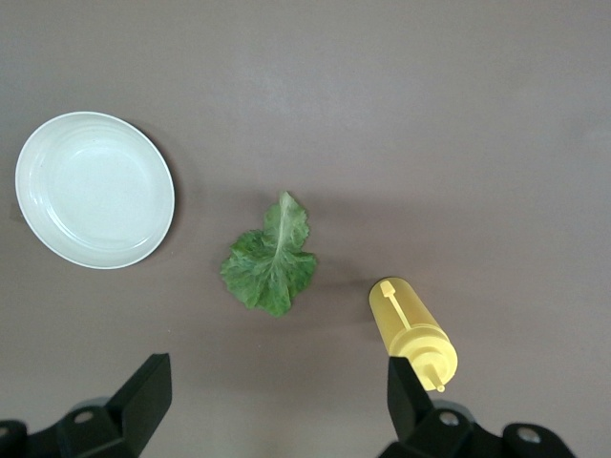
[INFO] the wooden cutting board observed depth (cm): no wooden cutting board in view
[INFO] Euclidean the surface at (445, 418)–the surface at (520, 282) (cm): 48.2
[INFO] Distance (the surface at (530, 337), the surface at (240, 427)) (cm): 45.4
